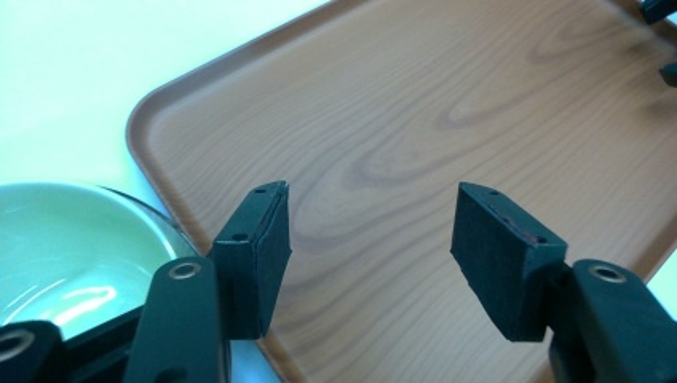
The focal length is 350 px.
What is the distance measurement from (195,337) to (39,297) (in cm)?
16.1

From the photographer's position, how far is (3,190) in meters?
0.123

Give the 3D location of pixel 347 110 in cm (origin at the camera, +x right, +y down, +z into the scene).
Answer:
(0.6, -5.4, 22.9)

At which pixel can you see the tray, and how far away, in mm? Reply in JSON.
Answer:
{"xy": [446, 120], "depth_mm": 233}

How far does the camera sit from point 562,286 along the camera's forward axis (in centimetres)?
7.1

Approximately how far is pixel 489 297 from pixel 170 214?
6.36 inches

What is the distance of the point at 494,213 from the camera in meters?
0.084

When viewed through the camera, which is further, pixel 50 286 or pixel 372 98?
pixel 372 98

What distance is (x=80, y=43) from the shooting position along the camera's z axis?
0.232 meters

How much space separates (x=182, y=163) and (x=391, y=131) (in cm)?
13.1

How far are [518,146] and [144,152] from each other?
0.773 ft

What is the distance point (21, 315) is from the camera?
0.519ft

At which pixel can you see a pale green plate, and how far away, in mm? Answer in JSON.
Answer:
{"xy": [55, 246], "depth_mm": 148}

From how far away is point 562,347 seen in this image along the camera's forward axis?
0.221 ft

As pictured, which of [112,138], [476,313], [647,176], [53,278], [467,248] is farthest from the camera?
[647,176]

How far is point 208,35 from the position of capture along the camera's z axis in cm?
24.5

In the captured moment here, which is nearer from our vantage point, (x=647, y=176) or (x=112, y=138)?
(x=112, y=138)

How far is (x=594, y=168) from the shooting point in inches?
9.01

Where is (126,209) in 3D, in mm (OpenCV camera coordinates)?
(-79, 7, 129)
